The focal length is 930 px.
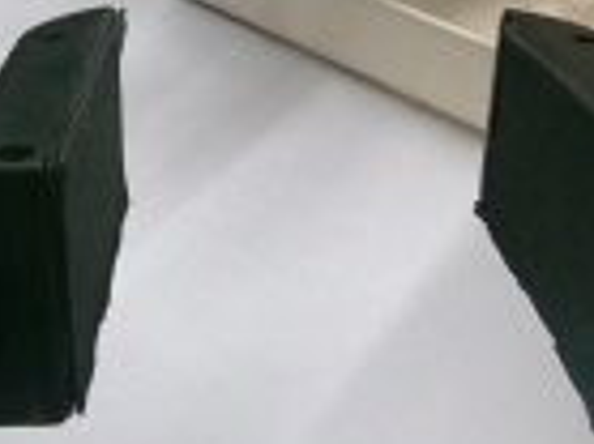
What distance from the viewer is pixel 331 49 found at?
0.43m

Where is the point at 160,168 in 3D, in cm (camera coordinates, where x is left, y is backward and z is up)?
(5.6, -37.8, 2.2)

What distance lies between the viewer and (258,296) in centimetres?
33.6

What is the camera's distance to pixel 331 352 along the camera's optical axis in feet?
1.06

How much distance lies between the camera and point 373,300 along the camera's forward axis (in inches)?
13.47

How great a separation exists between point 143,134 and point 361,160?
0.09 m

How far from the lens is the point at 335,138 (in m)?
0.41

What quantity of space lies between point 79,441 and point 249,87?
0.20m

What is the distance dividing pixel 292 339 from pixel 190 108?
0.13 meters

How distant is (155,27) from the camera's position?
1.482 feet

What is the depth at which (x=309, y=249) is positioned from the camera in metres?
0.35

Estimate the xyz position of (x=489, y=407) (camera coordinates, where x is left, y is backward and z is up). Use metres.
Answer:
(-0.063, -0.316, -0.060)

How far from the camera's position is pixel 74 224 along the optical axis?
0.08 m

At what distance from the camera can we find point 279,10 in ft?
1.42

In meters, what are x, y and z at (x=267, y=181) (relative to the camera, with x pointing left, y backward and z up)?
(0.013, -0.380, 0.017)
